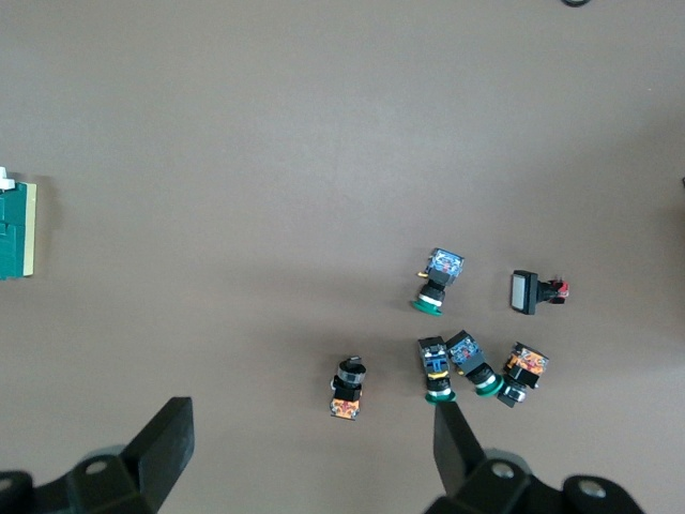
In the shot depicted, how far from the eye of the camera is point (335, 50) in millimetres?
493

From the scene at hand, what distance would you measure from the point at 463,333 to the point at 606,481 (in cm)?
43.0

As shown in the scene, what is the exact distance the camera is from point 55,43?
1.659 ft

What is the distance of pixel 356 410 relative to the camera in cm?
52.4

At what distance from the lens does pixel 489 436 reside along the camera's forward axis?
21.40 inches

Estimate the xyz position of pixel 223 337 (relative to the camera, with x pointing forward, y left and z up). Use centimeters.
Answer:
(54.3, 16.0, -10.4)

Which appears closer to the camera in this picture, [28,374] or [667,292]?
[667,292]

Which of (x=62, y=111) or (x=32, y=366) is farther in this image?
(x=32, y=366)

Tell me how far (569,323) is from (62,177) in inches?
26.50

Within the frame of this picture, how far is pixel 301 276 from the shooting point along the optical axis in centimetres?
52.8

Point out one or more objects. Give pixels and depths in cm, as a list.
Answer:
- load switch [16, 229]: 50.7 cm

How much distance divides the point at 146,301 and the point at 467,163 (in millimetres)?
446

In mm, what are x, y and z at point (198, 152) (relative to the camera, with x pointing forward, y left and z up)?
(515, 183, 132)

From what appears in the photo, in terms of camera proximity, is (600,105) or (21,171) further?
(21,171)

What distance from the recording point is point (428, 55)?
0.490m

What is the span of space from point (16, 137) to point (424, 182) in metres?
0.519

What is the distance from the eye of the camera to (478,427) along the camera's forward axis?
54.3 cm

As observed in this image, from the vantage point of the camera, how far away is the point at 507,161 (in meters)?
0.500
